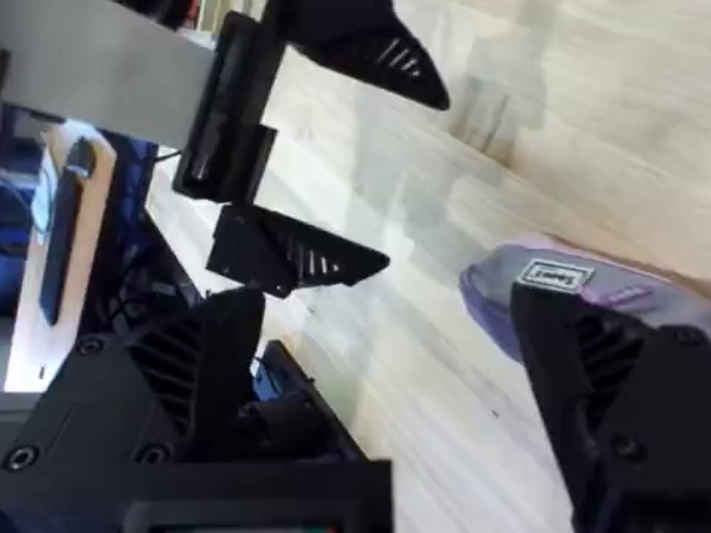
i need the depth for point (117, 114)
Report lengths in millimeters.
~259 mm
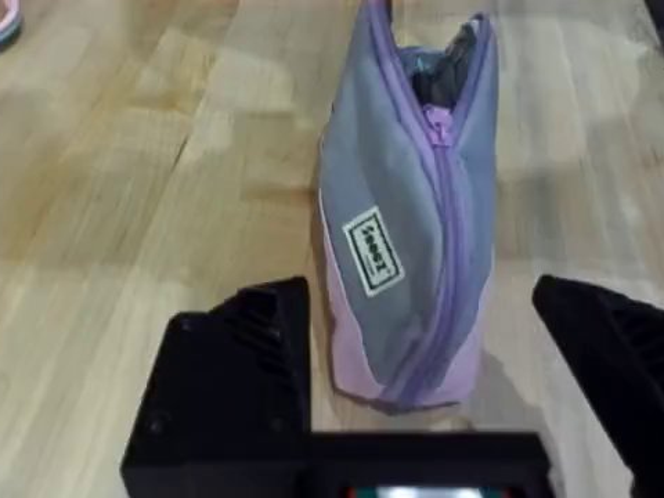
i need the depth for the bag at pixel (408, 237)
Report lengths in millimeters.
~216 mm
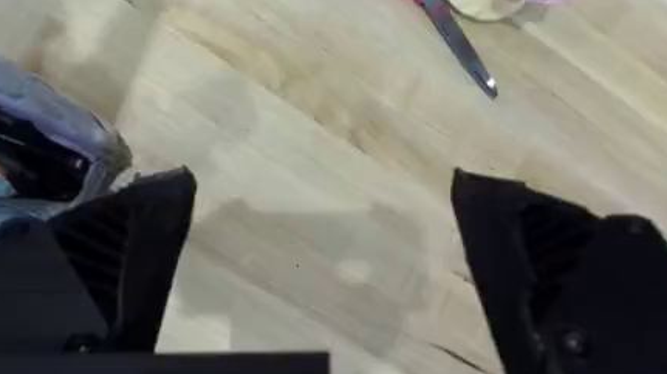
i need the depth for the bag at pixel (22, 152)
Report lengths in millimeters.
~373 mm
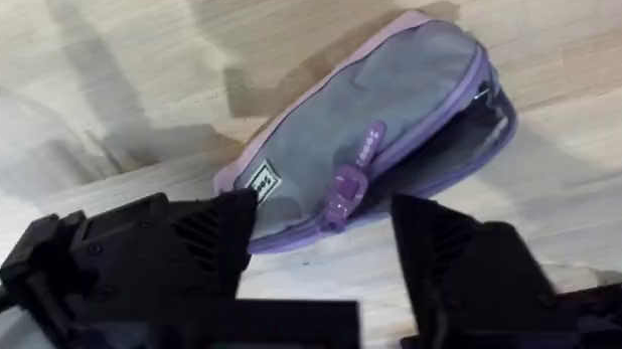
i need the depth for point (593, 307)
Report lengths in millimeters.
~407 mm
